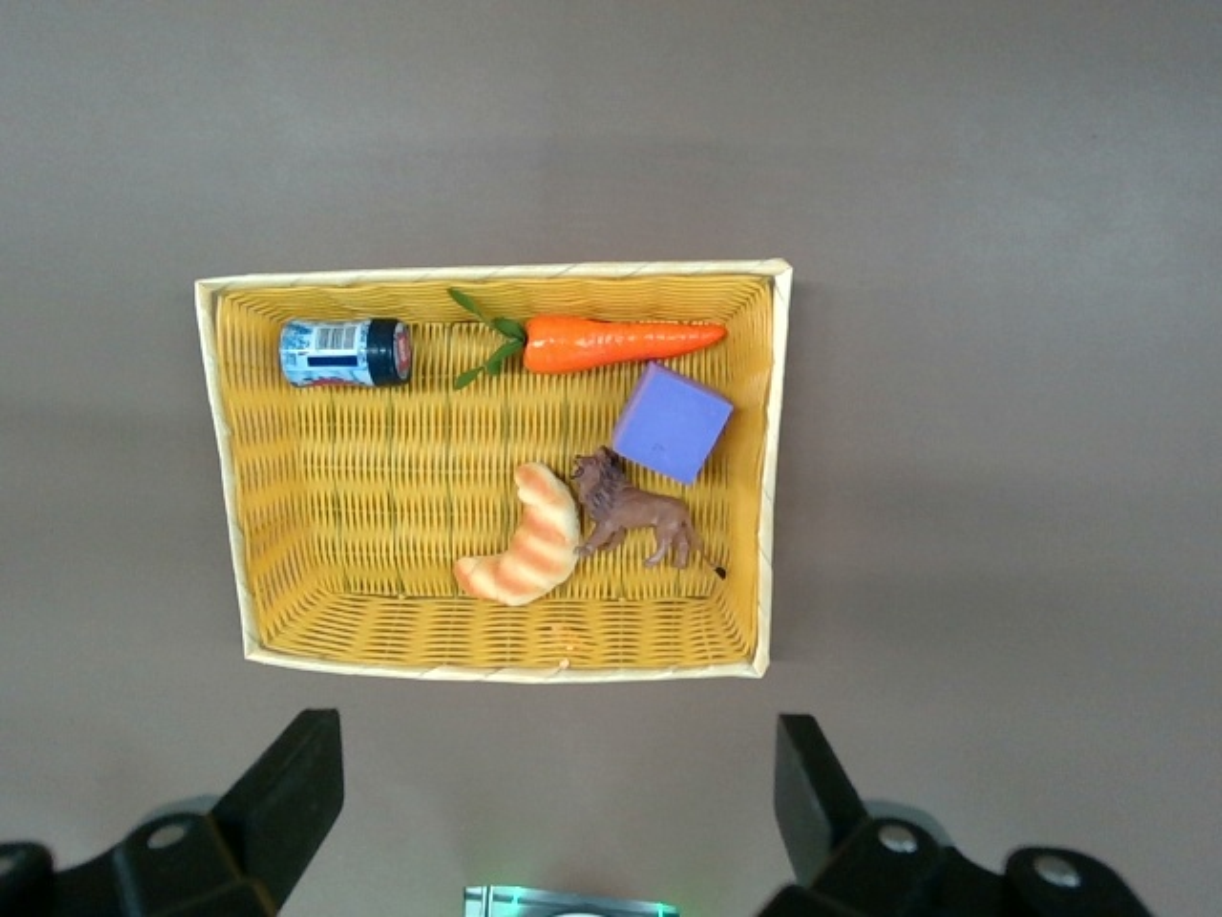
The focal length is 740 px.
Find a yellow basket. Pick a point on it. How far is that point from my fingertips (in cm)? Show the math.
Where the fingertips would meet: pixel (567, 730), depth ~ 16.4 cm
Yellow basket: pixel (358, 488), depth ~ 57.3 cm
Ahead = object depth - fingertip depth = 57.3 - 16.4 = 40.9 cm
Right of the fingertips ~ -18.9 cm
Down from the fingertips ~ -3.9 cm
Straight-line distance = sqrt(ahead**2 + right**2 + down**2) = sqrt(40.9**2 + (-18.9)**2 + (-3.9)**2) = 45.2 cm
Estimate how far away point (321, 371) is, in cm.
50.3
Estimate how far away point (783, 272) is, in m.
0.471
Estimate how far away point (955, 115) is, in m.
0.501
